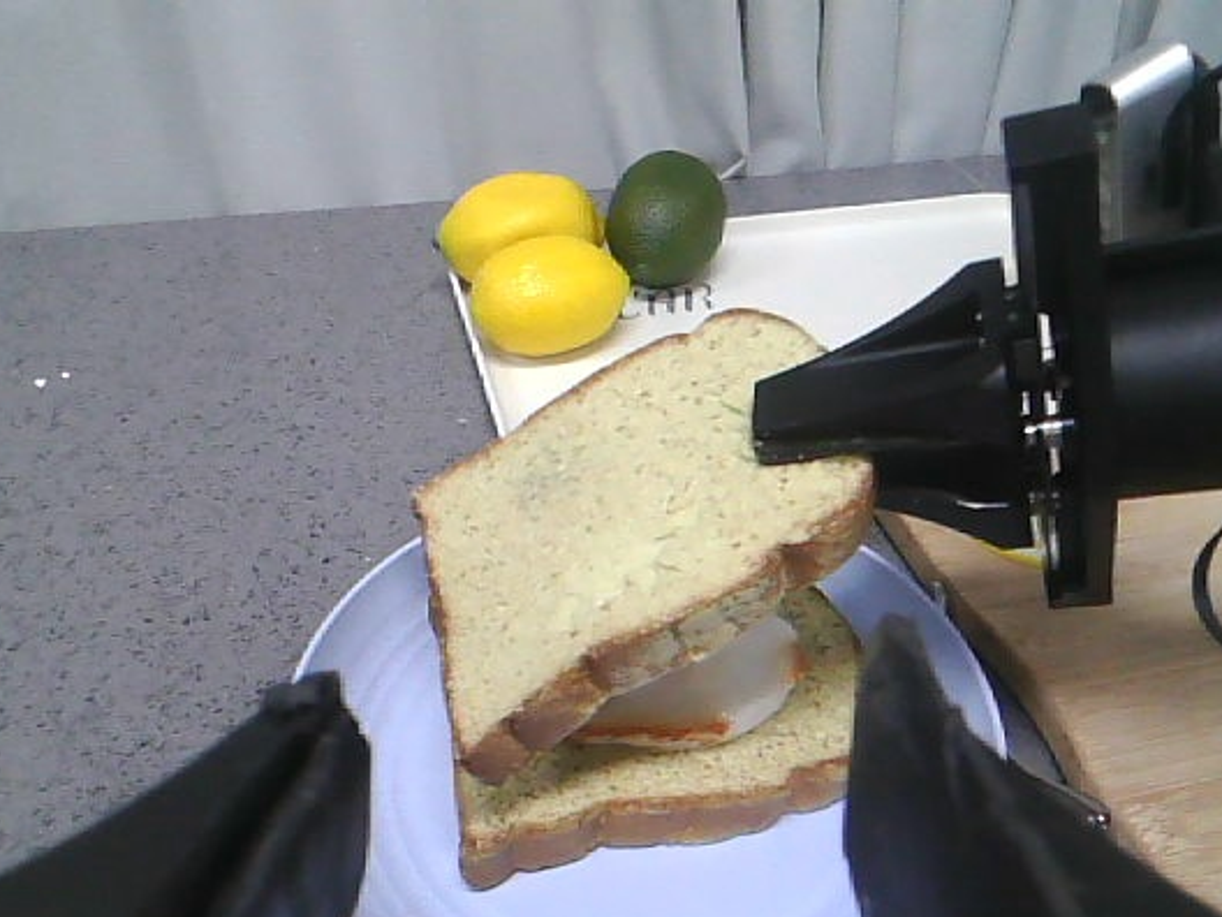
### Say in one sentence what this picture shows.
A black robotic gripper holds a slice of bread over another slice with a filling on a plate, with fruit and a tray behind.

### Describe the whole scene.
A black gripper coming in from the right holds the top slice of bread of a sandwich on a pale plate. Behind it, two yellow lemons and a dark green fruit sit at the corner of a white tray. The grey speckled counter has a light grey curtain behind it and a wooden board at the right.

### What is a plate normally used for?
It is used for holding and serving food.

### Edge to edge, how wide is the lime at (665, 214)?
6.1 cm

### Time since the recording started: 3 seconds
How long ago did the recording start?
The recording started 3 seconds ago.

